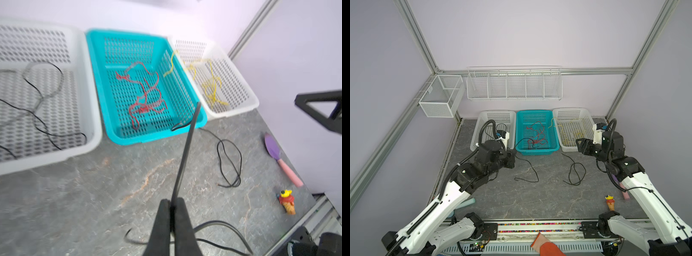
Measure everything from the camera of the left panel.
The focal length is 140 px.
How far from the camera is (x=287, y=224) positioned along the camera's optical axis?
18.26 inches

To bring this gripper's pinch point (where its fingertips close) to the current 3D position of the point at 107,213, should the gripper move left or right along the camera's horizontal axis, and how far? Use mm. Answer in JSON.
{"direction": "left", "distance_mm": 137}

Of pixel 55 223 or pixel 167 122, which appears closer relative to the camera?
pixel 55 223

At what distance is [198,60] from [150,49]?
0.261 m

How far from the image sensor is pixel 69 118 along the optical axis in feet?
1.216

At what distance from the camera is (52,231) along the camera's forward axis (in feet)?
0.900

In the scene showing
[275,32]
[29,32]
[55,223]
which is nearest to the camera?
[55,223]

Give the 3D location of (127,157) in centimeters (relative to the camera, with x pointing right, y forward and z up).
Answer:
(-11.7, 38.4, -7.4)

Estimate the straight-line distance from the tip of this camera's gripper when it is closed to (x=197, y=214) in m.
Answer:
0.337

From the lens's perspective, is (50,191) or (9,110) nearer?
(50,191)

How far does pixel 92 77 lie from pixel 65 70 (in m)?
0.173

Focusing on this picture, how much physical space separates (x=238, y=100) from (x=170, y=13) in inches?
15.83

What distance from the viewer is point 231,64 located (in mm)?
598

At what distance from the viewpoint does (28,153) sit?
0.309m

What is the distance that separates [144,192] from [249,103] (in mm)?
476

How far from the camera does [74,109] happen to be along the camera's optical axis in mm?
386

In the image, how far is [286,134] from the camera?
65.4 cm

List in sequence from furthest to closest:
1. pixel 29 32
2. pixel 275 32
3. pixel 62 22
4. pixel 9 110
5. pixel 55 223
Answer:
pixel 275 32 → pixel 62 22 → pixel 29 32 → pixel 9 110 → pixel 55 223

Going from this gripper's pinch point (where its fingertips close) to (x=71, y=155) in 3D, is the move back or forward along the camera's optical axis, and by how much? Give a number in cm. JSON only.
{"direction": "forward", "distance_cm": 15.6}

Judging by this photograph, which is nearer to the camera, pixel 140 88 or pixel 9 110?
pixel 9 110

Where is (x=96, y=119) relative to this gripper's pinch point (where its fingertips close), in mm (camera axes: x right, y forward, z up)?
(-149, 197, 66)

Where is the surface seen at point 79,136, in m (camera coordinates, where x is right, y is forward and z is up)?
(-0.229, 0.358, -0.021)

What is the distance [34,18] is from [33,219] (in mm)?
476

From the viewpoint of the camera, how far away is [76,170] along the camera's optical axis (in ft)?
1.085

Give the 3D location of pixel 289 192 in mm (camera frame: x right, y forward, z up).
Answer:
(387, 477, -198)

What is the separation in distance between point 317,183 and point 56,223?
874mm

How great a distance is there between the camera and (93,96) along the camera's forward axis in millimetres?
311
